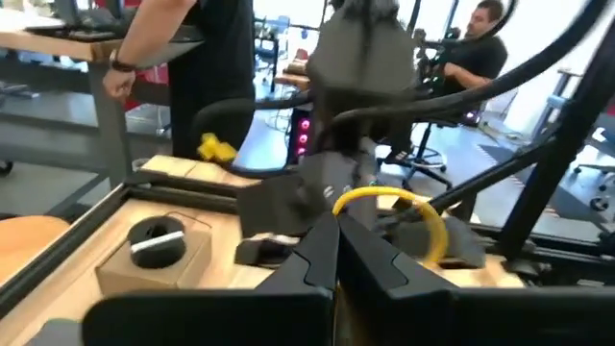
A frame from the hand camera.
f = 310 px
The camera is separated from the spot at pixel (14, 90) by 3.026 m.
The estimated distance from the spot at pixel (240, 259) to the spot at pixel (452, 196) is 0.420 m.
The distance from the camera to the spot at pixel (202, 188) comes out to 0.626 m.
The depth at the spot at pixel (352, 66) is 0.170 m.
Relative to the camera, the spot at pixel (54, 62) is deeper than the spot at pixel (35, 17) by 0.591 m.
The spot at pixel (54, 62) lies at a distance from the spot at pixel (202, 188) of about 1.612 m.
